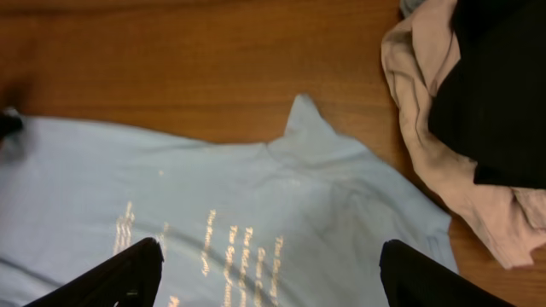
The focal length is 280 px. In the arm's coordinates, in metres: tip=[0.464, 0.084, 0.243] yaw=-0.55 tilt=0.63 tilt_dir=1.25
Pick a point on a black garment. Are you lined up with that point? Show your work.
Black garment: pixel (488, 111)
Going straight down, the gripper lands at: (305, 218)
Gap right in the image ≈ 0.148 m
Gap up in the image ≈ 0.088 m
Image right, in the arm's axes = (cos(yaw), sin(yaw)) = (cos(-0.55), sin(-0.55)) = (0.853, -0.523)
Image up, in the arm's axes = (-sin(yaw), cos(yaw)) = (0.523, 0.853)
Move = gap right × image right + gap up × image up = 0.148 × (0.853, -0.523) + 0.088 × (0.523, 0.853) = (0.172, -0.002) m
Goal = tip + move = (0.464, 0.084) + (0.172, -0.002) = (0.636, 0.082) m
Distance to move = √(0.172² + (-0.002)²) = 0.172 m
Lined up (within 0.02 m)? 0.172 ≥ 0.02, so no
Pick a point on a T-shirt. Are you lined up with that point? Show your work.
T-shirt: pixel (271, 216)
Going straight down, the gripper lands at: (305, 218)
Gap right in the image ≈ -0.041 m
Gap up in the image ≈ 0.002 m
Image right, in the arm's axes = (cos(yaw), sin(yaw)) = (cos(-0.55), sin(-0.55)) = (0.853, -0.523)
Image up, in the arm's axes = (-sin(yaw), cos(yaw)) = (0.523, 0.853)
Move = gap right × image right + gap up × image up = -0.041 × (0.853, -0.523) + 0.002 × (0.523, 0.853) = (-0.034, 0.023) m
Goal = tip + move = (0.464, 0.084) + (-0.034, 0.023) = (0.430, 0.107) m
Distance to move = √((-0.034)² + 0.023²) = 0.041 m
Lined up (within 0.02 m)? 0.041 ≥ 0.02, so no
